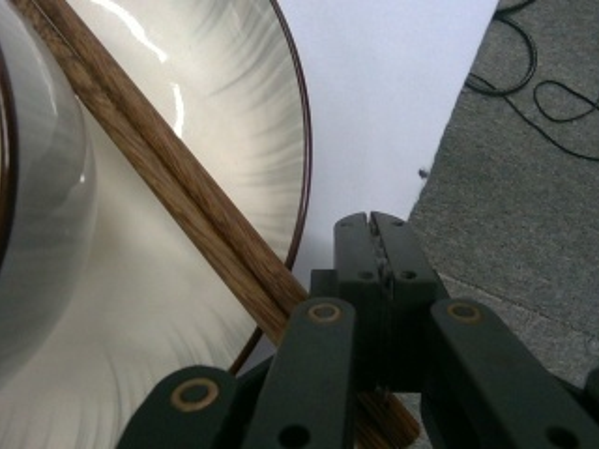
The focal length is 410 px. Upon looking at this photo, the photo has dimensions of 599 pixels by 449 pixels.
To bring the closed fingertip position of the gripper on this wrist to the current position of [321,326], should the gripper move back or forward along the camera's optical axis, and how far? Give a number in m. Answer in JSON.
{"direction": "back", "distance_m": 0.043}

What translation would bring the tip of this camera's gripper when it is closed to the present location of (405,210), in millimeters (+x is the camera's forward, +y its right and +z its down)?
(30, 19, -11)

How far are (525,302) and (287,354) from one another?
0.875 m

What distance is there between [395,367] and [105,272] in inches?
3.65

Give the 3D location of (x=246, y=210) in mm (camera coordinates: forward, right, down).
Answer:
(125, -16, -4)

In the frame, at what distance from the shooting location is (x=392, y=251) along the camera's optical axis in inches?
3.41

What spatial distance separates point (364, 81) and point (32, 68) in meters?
0.102

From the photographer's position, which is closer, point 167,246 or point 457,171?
point 167,246

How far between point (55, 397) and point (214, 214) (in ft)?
0.240

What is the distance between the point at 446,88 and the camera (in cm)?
14.5

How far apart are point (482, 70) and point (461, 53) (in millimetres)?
806

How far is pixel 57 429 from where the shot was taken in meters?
0.117

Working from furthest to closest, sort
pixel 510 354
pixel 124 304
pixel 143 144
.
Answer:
pixel 124 304, pixel 143 144, pixel 510 354

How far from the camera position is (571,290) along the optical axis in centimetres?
79.7

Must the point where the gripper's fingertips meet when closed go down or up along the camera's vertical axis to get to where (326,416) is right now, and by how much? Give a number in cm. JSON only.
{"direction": "down", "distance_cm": 1.7}

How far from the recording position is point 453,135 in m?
0.820

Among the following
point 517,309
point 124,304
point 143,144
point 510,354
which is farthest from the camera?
point 517,309

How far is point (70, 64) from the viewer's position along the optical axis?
0.327 ft

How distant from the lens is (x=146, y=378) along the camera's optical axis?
0.119 m

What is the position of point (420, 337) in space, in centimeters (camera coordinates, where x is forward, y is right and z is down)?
(7.7, 2.3, 2.2)

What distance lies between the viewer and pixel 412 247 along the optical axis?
0.288 feet

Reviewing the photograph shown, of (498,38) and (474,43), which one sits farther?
(498,38)

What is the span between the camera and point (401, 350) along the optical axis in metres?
0.078

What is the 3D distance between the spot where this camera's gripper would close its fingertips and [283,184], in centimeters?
3.0

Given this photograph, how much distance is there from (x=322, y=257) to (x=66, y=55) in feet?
0.293

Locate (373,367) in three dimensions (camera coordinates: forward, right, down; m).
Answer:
(0.081, 0.015, 0.029)

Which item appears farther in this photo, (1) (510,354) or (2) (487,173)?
(2) (487,173)
